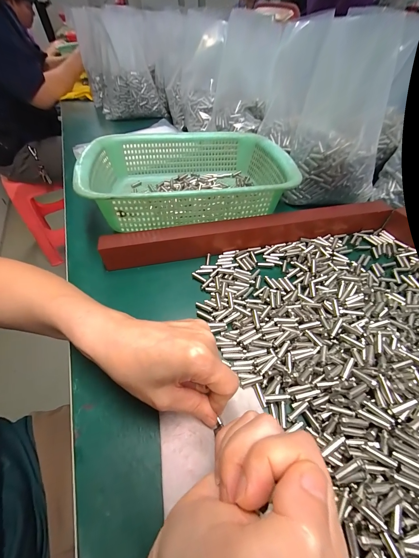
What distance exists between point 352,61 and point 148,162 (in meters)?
0.331

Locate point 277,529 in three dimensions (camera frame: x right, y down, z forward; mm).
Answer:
(22, 81, 77)

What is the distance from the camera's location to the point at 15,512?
23.9 centimetres

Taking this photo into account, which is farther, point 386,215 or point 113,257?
point 386,215

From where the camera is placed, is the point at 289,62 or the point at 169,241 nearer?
the point at 169,241

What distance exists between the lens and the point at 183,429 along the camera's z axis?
0.189m

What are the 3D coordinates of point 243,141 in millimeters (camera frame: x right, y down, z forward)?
(63, -255, 439)

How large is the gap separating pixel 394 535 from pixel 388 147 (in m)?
0.473

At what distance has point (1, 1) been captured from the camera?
70.9cm

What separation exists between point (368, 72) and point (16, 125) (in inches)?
46.04

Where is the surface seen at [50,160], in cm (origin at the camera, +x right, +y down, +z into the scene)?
(-65.7, -48.7, 97.9)

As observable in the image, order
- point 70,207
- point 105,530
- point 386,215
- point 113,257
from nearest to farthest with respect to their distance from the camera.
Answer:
point 105,530 → point 113,257 → point 386,215 → point 70,207

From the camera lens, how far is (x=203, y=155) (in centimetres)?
44.9

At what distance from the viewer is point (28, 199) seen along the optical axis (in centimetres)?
114.1

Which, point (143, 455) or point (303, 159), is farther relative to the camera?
point (303, 159)

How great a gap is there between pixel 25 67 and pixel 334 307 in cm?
110.6

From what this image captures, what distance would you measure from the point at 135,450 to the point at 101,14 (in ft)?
3.050

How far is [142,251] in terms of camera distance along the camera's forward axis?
0.971ft

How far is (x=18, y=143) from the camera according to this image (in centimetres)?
96.7

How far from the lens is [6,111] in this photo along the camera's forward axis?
0.866 m

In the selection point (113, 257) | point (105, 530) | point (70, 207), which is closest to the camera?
point (105, 530)

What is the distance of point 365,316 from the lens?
239 mm

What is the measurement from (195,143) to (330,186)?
248mm
